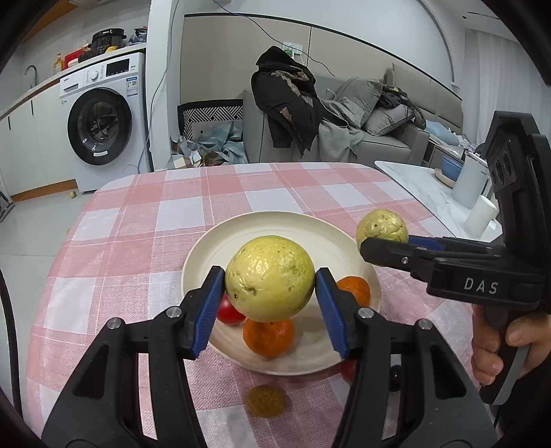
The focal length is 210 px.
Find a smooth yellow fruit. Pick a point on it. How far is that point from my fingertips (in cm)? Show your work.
Where the fingertips would meet: at (269, 271), depth ≈ 13.1 cm
Smooth yellow fruit: at (270, 276), depth ≈ 9.9 cm
Forward = object depth − fingertip depth = 9.9 − 13.1 = -3.2 cm
Right of the fingertips ≈ 0.1 cm
Down from the fingertips ≈ -0.6 cm
Total distance = √(forward² + right² + down²) = √((-3.2)² + 0.1² + (-0.6)²) = 3.3 cm
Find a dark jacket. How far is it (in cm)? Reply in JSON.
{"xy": [282, 84], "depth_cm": 87.8}
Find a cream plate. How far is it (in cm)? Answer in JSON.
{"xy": [330, 247], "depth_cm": 25.2}
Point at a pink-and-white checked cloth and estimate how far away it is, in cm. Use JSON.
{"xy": [119, 262], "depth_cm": 20.7}
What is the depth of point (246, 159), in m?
1.454
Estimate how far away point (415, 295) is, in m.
0.204
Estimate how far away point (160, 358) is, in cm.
4.9
